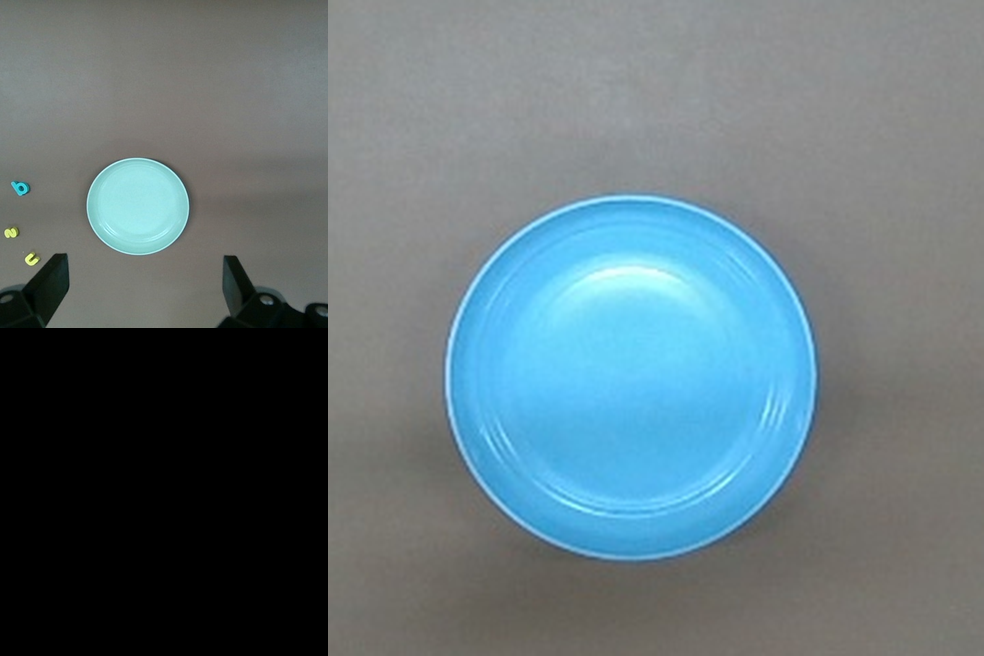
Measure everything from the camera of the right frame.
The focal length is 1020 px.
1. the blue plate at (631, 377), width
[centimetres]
~20.0 centimetres.
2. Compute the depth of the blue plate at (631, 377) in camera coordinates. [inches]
~22.1 inches.
